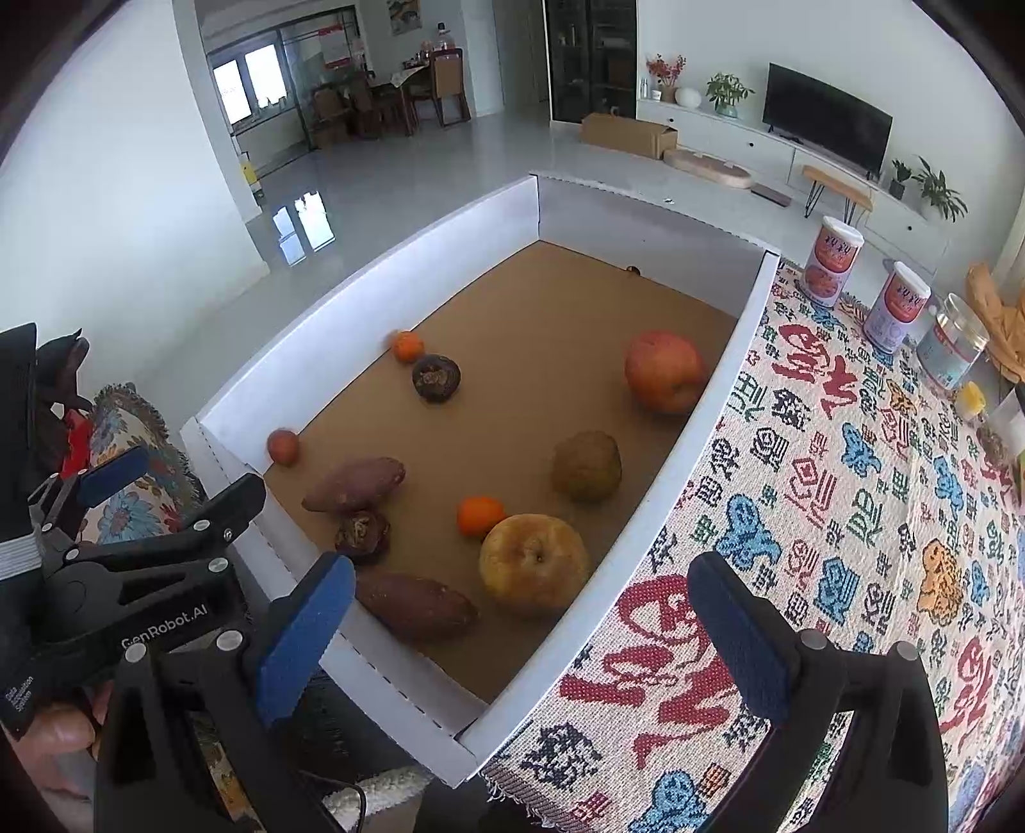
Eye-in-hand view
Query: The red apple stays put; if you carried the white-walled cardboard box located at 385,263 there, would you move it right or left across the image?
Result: right
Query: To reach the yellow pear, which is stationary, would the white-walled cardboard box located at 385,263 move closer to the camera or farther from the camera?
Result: closer
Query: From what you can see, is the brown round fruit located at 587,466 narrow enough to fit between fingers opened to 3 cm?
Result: no
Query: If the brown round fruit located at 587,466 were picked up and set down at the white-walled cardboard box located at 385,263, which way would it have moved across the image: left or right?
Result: left
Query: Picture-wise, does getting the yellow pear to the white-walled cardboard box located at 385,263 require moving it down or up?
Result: up
